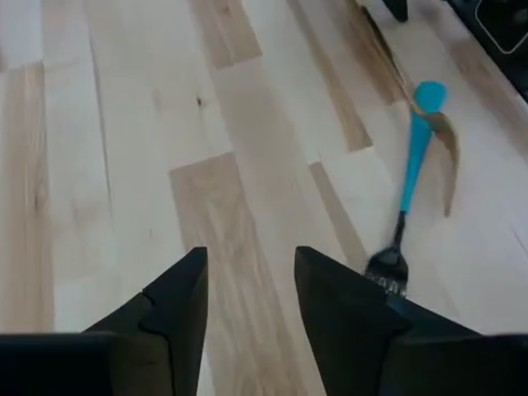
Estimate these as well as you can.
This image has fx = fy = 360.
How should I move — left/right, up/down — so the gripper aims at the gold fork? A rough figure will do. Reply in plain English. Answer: Move the gripper 13 cm to the right and 3 cm up.
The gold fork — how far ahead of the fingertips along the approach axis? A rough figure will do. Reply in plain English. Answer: Estimated 13 cm.
